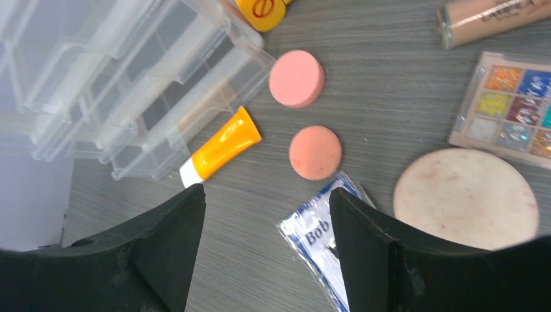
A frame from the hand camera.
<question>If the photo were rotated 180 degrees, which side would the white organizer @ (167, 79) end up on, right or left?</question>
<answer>right</answer>
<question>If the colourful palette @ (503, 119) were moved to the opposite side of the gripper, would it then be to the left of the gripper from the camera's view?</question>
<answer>yes</answer>
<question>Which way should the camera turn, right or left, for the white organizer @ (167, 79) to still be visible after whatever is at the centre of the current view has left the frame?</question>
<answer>left</answer>
